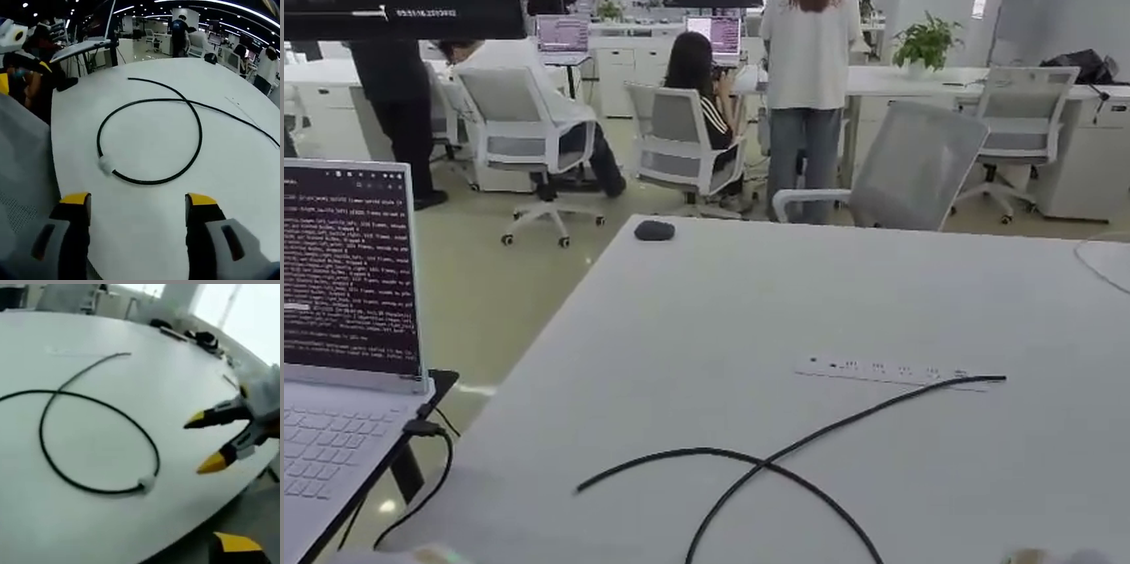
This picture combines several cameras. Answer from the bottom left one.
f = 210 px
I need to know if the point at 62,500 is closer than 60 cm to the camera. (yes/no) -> Yes.
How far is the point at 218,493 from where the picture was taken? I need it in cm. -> Approx. 39.2 cm.
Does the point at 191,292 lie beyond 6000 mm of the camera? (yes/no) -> No.
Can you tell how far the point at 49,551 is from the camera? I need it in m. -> Approx. 0.195 m.
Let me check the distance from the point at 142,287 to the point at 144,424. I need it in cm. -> Approx. 360.5 cm.
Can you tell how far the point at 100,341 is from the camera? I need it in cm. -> Approx. 78.8 cm.
